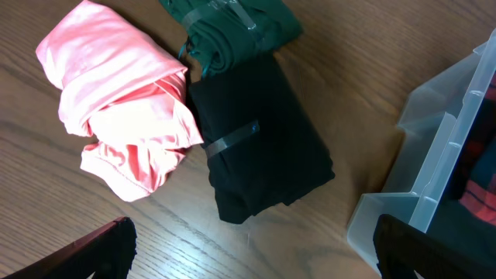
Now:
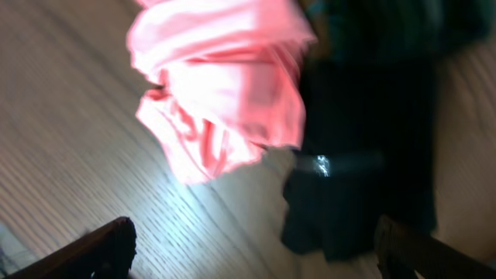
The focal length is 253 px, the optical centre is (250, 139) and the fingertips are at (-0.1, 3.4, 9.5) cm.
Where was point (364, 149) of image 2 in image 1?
[245, 123]
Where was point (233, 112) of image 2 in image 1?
[145, 132]
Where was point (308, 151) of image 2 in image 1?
[209, 141]
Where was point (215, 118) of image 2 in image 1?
[134, 141]
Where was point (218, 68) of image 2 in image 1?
[124, 106]
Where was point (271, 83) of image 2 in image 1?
[166, 104]
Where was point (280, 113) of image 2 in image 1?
[178, 122]
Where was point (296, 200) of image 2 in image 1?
[216, 180]
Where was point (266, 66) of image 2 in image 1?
[158, 95]
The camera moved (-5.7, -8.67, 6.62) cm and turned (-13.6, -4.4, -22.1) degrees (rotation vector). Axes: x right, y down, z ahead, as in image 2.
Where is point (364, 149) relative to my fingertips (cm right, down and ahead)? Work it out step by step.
In image 1: (245, 123)
Lens distortion: small
With the camera's turn undone = (245, 123) rotated by (13.6, 4.4, 22.1) degrees = (283, 65)
Disparity in y = 65 - 149 = -84 px
Pixels from centre = 65 - 139 = -74 px
Depth = (focal length × move down - pixels from centre × move ahead) / disparity = (253 × (-8.67) - (-74) × 6.62) / (-84) = (-2193.51 - (-489.88)) / (-84) = -1703.63 / (-84) = 20.3 cm
Right of the camera = (x - centre x) × depth / focal length = (364 - 250) × 20.3 / 253 = 9.1 cm
Down from the camera = (y - centre y) × depth / focal length = (149 - 139) × 20.3 / 253 = 0.8 cm
Offset = (right, down, depth) - fingertips = (9.1, 0.8, 20.3) - (-0.1, 3.4, 9.5) = (9.2, -2.6, 10.8) cm
Between the fingers? no
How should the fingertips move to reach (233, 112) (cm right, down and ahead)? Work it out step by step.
In image 1: (145, 132)
Lens distortion: small
With the camera's turn undone = (145, 132) rotated by (13.6, 4.4, 22.1) degrees = (184, 36)
Disparity in y = 36 - 112 = -76 px
Pixels from centre = 36 - 139 = -103 px
Depth = (focal length × move down - pixels from centre × move ahead) / disparity = (253 × (-8.67) - (-103) × 6.62) / (-76) = (-2193.51 - (-681.86)) / (-76) = -1511.65 / (-76) = 19.9 cm
Right of the camera = (x - centre x) × depth / focal length = (233 - 250) × 19.9 / 253 = -1.3 cm
Down from the camera = (y - centre y) × depth / focal length = (112 - 139) × 19.9 / 253 = -2.1 cm
Offset = (right, down, depth) - fingertips = (-1.3, -2.1, 19.9) - (-0.1, 3.4, 9.5) = (-1.2, -5.5, 10.4) cm
Between the fingers? no
